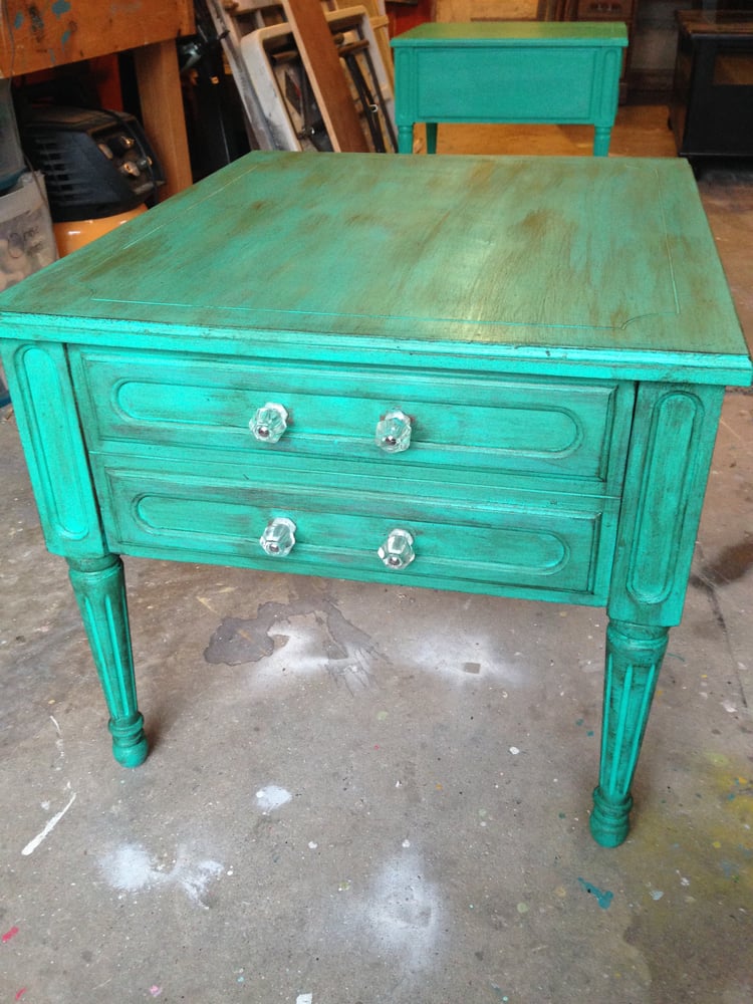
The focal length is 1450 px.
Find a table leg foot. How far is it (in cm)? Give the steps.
Pixel: (624, 721)
Endpoints: (606, 845), (639, 624)
Size in pixels = √((639 - 606)² + (845 - 624)²) = 223 px
Physical size ≈ 21.7 cm
Distance from the camera = focal length · physical size / size in pixels = 1450 · 21.7 / 223 = 141.1 cm
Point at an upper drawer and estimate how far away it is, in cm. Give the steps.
Pixel: (353, 414)
Endpoints: (80, 398), (626, 434)
Size in pixels = √((626 - 80)² + (434 - 398)²) = 547 px
Physical size ≈ 49.1 cm
Distance from the camera = focal length · physical size / size in pixels = 1450 · 49.1 / 547 = 130.2 cm
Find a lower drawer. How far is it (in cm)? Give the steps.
Pixel: (367, 534)
Endpoints: (106, 510), (608, 554)
Size in pixels = √((608 - 106)² + (554 - 510)²) = 504 px
Physical size ≈ 47.7 cm
Distance from the camera = focal length · physical size / size in pixels = 1450 · 47.7 / 504 = 137.2 cm
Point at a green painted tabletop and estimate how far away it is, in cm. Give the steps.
Pixel: (516, 33)
Endpoints: (392, 41), (626, 31)
Size in pixels = √((626 - 392)² + (41 - 31)²) = 234 px
Physical size ≈ 48.7 cm
Distance from the camera = focal length · physical size / size in pixels = 1450 · 48.7 / 234 = 301.8 cm
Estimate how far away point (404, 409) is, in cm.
129.3
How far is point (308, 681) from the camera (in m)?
1.764
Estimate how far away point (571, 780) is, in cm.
160.0
